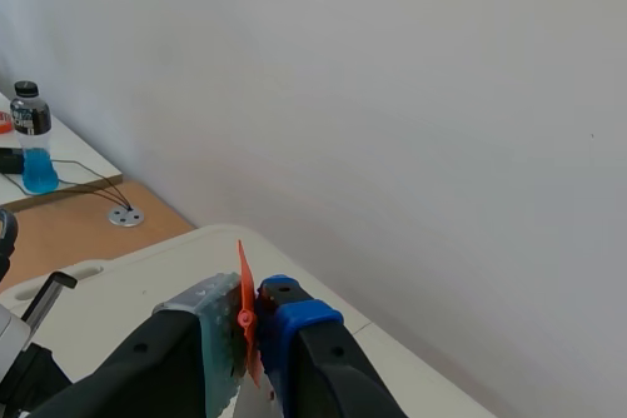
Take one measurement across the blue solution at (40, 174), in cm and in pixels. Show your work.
Actual span ~ 9.3 cm
Edge pixels: (40, 148), (40, 193)
Span in the image = 193 - 148 = 45 px
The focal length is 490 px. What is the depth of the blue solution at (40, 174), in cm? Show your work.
Distance = focal length * actual span / span in the image = 490 * 9.3 / 45 = 101.3 cm
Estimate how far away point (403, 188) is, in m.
0.68
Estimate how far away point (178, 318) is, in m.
0.10
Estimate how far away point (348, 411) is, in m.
0.07
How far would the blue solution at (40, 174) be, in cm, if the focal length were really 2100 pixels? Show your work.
Distance = focal length * actual span / span in the image = 2100 * 9.3 / 45 = 434.0 cm
